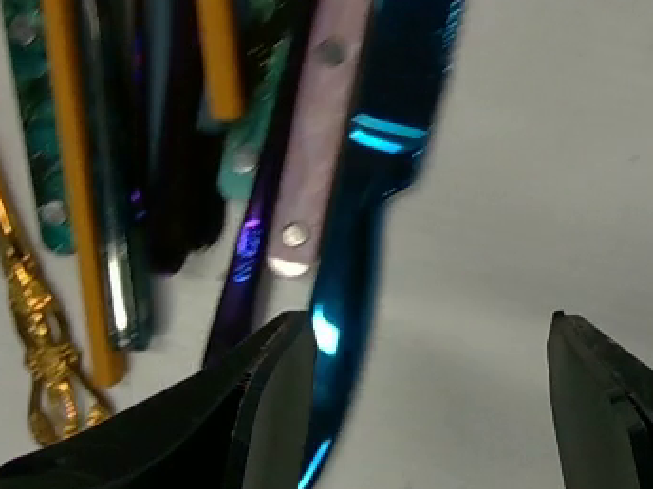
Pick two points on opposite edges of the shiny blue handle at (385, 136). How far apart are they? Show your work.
True size ≈ 1.9 cm
Endpoints: (348, 128), (426, 145)
Size in pixels = √((426 - 348)² + (145 - 128)²) = 80 px
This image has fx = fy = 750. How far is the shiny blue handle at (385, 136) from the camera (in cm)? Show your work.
Depth = focal length · true size / size in pixels = 750 · 1.9 / 80 = 17.8 cm
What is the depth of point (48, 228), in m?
0.190
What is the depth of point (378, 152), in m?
0.181
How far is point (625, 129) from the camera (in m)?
0.177
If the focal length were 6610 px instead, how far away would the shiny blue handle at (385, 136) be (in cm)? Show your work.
Depth = focal length · true size / size in pixels = 6610 · 1.9 / 80 = 157.0 cm
